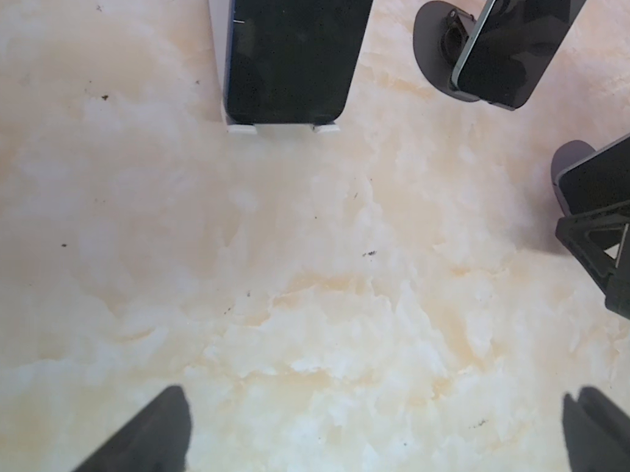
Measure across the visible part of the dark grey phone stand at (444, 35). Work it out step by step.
Real span ≈ 7.9 cm
Edge pixels: (443, 1), (446, 94)
Span in the image = √((446 - 443)² + (94 - 1)²) = 93 px
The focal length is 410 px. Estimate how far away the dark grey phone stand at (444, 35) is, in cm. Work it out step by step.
Distance = focal length · real span / span in the image = 410 · 7.9 / 93 = 34.8 cm
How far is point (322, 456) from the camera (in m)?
0.224
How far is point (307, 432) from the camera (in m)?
0.224
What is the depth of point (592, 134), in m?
0.409
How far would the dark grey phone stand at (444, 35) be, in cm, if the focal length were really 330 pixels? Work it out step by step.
Distance = focal length · real span / span in the image = 330 · 7.9 / 93 = 28.0 cm
